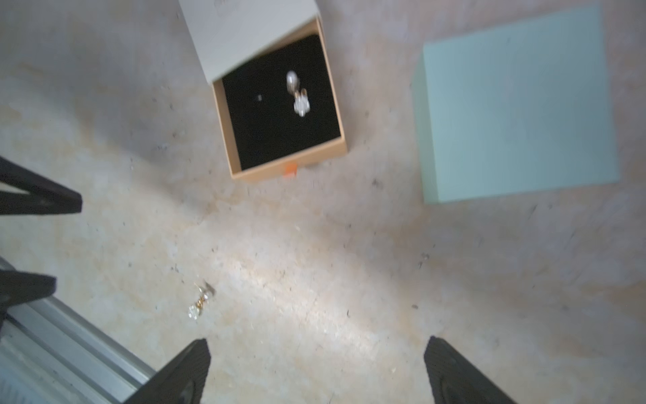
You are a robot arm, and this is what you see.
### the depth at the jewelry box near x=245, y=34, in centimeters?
The range from the camera to the jewelry box near x=245, y=34 is 16 centimeters.

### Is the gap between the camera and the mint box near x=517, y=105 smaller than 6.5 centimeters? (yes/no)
no

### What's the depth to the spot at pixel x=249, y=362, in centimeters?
In camera coordinates, the spot at pixel x=249, y=362 has a depth of 20 centimeters.

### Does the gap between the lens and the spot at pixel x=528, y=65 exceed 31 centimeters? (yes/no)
no

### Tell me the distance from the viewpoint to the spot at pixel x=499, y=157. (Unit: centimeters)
The camera is separated from the spot at pixel x=499, y=157 by 13 centimeters.

